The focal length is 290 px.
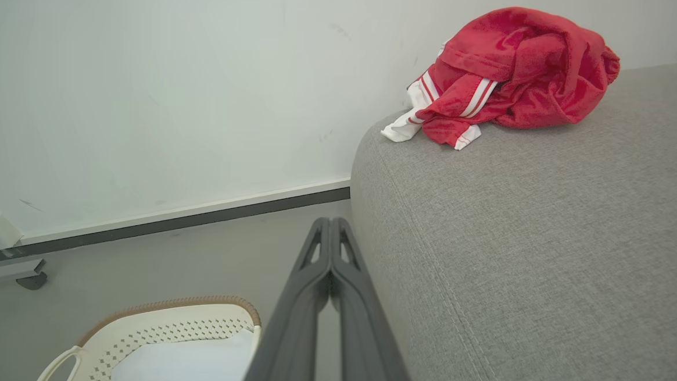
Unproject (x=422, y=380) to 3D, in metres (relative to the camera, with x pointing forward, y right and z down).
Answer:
(0.208, 0.065, 0.147)

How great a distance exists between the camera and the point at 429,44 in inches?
25.11

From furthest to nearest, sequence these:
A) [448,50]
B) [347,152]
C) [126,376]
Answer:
[347,152], [126,376], [448,50]

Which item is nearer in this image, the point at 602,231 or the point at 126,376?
the point at 602,231

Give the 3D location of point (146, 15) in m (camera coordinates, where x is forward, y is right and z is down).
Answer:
(0.541, -0.374, -0.339)

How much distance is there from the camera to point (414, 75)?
0.671 m

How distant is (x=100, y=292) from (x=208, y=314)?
44.7 centimetres

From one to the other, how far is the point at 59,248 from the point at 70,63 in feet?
1.949

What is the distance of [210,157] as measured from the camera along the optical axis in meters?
0.725

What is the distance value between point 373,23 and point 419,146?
382 mm

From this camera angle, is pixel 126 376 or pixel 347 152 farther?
pixel 347 152

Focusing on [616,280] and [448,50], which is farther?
[448,50]

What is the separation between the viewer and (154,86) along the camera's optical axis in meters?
0.614

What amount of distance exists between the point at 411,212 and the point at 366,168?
137 mm

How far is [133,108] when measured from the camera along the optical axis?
632mm

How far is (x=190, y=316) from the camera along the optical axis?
46.0 cm

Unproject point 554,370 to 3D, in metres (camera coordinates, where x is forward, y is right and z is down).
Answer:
(0.153, 0.125, 0.103)

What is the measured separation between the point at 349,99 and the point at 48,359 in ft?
2.905

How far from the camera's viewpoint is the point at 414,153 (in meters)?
0.350

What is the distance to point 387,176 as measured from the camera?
14.00 inches

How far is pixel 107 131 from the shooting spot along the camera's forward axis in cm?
65.3

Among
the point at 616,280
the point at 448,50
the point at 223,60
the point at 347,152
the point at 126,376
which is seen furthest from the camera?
the point at 347,152

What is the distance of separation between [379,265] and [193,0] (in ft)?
1.954
